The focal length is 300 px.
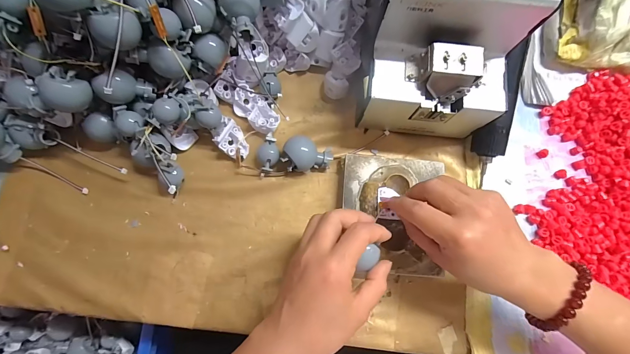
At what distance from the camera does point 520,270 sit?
0.724 ft

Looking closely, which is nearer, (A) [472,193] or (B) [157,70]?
(A) [472,193]

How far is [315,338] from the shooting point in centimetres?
20.5

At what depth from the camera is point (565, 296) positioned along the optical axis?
0.713ft

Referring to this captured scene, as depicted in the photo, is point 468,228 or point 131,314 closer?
point 468,228

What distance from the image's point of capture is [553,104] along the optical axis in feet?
1.166

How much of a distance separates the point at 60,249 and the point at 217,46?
0.260 m

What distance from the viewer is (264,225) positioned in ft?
1.044

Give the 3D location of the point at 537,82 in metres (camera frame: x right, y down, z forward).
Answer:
(0.265, -0.113, 0.358)

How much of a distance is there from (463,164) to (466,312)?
155 mm

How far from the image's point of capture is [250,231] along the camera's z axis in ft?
1.037

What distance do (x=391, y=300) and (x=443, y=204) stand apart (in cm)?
12.8

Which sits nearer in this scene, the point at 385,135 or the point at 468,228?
the point at 468,228

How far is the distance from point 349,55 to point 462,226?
223mm

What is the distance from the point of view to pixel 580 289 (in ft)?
0.711

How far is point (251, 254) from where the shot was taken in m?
0.311

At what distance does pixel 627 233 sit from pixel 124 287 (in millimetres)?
513

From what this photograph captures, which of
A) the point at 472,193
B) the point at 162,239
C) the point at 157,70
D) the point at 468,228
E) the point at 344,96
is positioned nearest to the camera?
the point at 468,228

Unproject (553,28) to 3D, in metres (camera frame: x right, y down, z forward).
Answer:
(0.283, -0.176, 0.356)

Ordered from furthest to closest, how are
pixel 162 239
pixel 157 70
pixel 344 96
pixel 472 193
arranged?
pixel 344 96 > pixel 162 239 > pixel 157 70 > pixel 472 193

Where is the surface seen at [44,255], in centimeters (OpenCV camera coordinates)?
(-27.5, 8.0, 30.7)

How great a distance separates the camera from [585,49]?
13.54 inches

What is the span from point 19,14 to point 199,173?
0.631 feet
